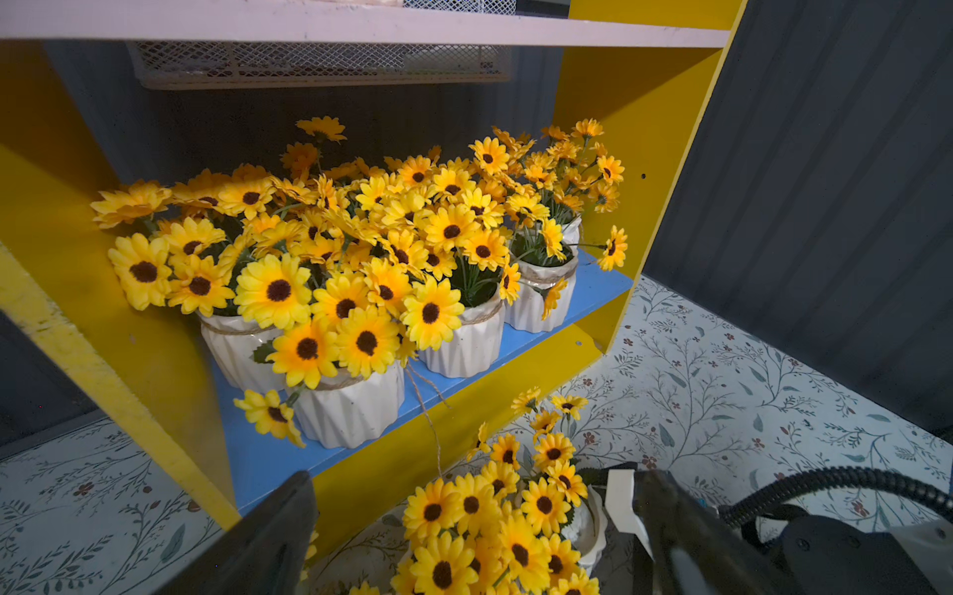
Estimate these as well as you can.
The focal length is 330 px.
the way the white ribbed pot at (233, 337) has to move sideways to be horizontally centred in the shot: right.
Centring the sunflower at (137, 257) horizontally in the photo means moving it to the right.
